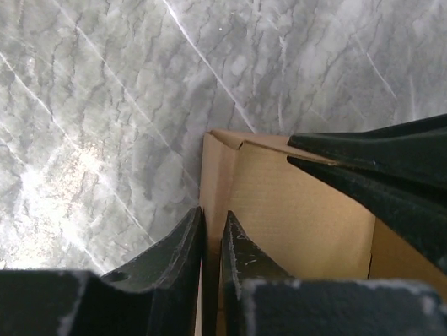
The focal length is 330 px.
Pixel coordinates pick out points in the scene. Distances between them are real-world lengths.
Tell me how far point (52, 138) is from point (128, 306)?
0.432 ft

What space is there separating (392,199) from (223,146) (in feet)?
0.182

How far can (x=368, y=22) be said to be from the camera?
178 millimetres

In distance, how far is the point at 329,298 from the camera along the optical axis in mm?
32

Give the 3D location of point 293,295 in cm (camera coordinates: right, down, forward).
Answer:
(0.7, 1.3, 3.2)

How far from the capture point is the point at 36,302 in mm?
32

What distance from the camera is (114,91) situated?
6.15 inches

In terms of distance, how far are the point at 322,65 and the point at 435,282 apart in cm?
12.1

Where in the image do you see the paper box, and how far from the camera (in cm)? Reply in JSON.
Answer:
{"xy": [294, 202], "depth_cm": 17.9}

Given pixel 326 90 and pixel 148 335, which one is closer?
pixel 148 335

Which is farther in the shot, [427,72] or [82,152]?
[427,72]

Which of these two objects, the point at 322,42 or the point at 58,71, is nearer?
the point at 58,71

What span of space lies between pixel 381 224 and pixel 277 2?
131 millimetres

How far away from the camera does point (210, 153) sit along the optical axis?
0.449ft

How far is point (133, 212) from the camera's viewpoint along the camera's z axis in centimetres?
16.6

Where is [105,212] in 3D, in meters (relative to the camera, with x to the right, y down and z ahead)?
(-0.058, 0.022, 0.163)

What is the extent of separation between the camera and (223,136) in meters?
0.135

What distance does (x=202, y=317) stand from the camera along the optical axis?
0.124 m
